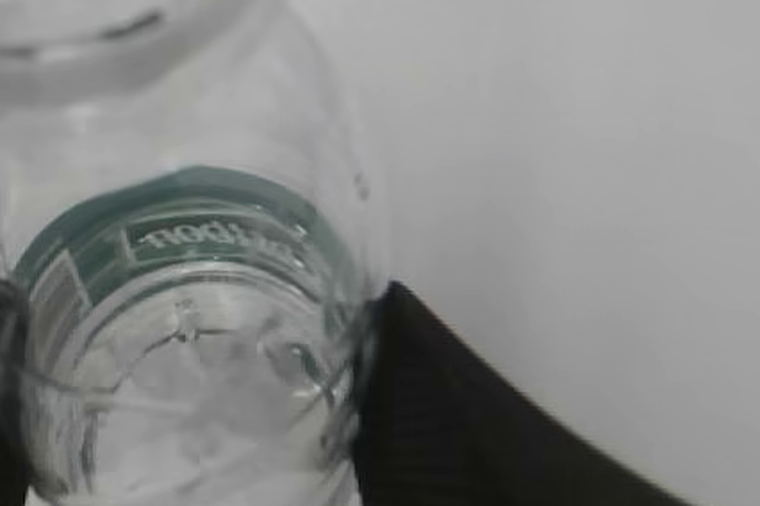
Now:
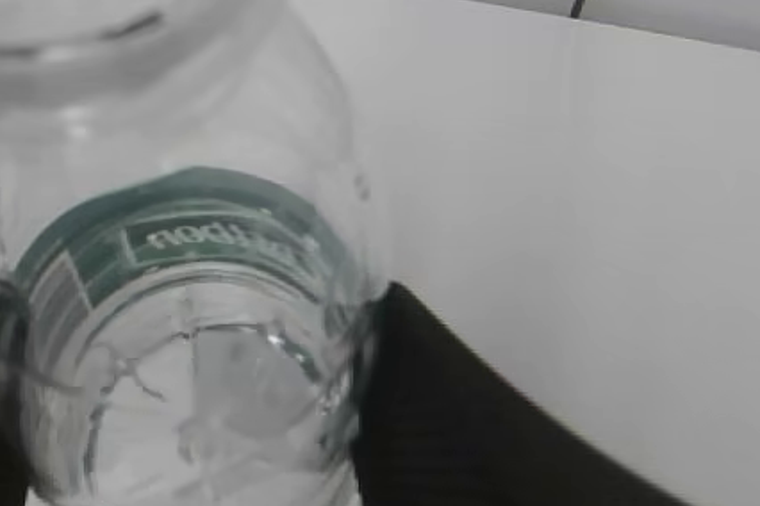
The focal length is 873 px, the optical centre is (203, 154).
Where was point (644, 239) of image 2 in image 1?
[579, 140]
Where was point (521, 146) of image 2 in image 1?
[456, 57]
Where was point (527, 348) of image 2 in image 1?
[467, 254]
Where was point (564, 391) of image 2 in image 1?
[505, 293]
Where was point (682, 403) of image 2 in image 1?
[620, 297]
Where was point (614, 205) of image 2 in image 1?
[549, 109]
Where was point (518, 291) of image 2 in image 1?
[457, 199]
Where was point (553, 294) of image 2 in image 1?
[492, 200]
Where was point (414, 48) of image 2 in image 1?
out of view
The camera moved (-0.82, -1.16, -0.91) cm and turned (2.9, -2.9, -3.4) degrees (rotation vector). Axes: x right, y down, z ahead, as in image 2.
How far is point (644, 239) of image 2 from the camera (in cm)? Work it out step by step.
Match in image 1: (579, 140)
Lens distortion: small
Corrected for the turn = (579, 140) rotated by (-2.9, 2.9, 3.4) degrees = (632, 209)
Disparity in y = 209 − 239 = -30 px
Pixels from centre = 209 − 154 = 55 px
Depth = (focal length × move down − pixels from centre × move ahead) / disparity = (873 × (-1.16) − 55 × (-0.91)) / (-30) = (-1012.68 − (-50.05)) / (-30) = -962.63 / (-30) = 32.1 cm
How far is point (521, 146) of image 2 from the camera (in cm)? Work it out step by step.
Match in image 1: (456, 57)
Lens distortion: small
Corrected for the turn = (456, 57) rotated by (-2.9, 2.9, 3.4) degrees = (508, 117)
Disparity in y = 117 − 146 = -29 px
Pixels from centre = 117 − 154 = -37 px
Depth = (focal length × move down − pixels from centre × move ahead) / disparity = (873 × (-1.16) − (-37) × (-0.91)) / (-29) = (-1012.68 − 33.67) / (-29) = -1046.35 / (-29) = 36.1 cm
